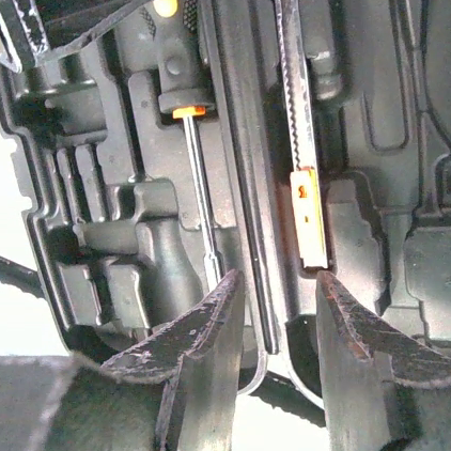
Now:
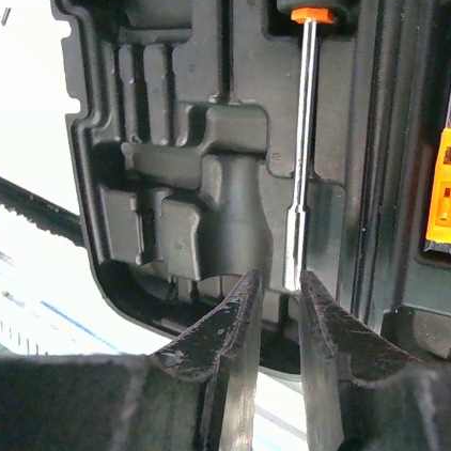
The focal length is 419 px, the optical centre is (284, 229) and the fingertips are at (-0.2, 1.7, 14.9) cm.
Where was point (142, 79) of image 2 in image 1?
[77, 173]
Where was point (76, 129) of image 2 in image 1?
[31, 221]
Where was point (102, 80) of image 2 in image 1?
[46, 179]
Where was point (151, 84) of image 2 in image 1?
[84, 176]
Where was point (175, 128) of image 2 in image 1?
[109, 206]
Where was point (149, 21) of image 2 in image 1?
[78, 127]
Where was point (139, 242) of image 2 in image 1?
[96, 305]
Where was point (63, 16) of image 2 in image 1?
[9, 136]
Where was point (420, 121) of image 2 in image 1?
[273, 170]
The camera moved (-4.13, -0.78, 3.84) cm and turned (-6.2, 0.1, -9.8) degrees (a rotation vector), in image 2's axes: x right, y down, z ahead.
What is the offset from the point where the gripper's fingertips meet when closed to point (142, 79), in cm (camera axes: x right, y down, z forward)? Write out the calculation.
Match in image 1: (77, 173)
Lens distortion: small
With the camera's turn undone = (77, 173) rotated by (6.2, -0.1, 9.8) degrees = (88, 90)
Disparity in x = 88 - 142 = -54 px
Pixels from centre = 88 - 284 = -196 px
Depth = (focal length · move right - pixels from centre · move ahead) / disparity = (419 · (-4.13) - (-196) · 3.84) / (-54) = (-1730.47 - (-752.64)) / (-54) = -977.83 / (-54) = 18.1 cm
Right of the camera = (x - centre x) · depth / focal length = (142 - 284) · 18.1 / 419 = -6.1 cm
Down from the camera = (y - centre y) · depth / focal length = (79 - 229) · 18.1 / 419 = -6.5 cm
Offset = (right, down, depth) - fingertips = (-6.1, -6.5, 18.1) - (-0.2, 1.7, 14.9) = (-5.9, -8.2, 3.2) cm
Is that point where the fingertips would close? no
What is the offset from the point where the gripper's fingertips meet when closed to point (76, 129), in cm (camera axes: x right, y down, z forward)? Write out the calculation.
Match in image 1: (31, 221)
Lens distortion: small
With the camera's turn undone = (31, 221) rotated by (6.2, -0.1, 9.8) degrees = (36, 132)
Disparity in x = 36 - 76 = -40 px
Pixels from centre = 36 - 284 = -248 px
Depth = (focal length · move right - pixels from centre · move ahead) / disparity = (419 · (-4.13) - (-248) · 3.84) / (-40) = (-1730.47 - (-952.32)) / (-40) = -778.15 / (-40) = 19.5 cm
Right of the camera = (x - centre x) · depth / focal length = (76 - 284) · 19.5 / 419 = -9.7 cm
Down from the camera = (y - centre y) · depth / focal length = (129 - 229) · 19.5 / 419 = -4.7 cm
Offset = (right, down, depth) - fingertips = (-9.7, -4.7, 19.5) - (-0.2, 1.7, 14.9) = (-9.5, -6.4, 4.6) cm
Is that point where the fingertips would close? no
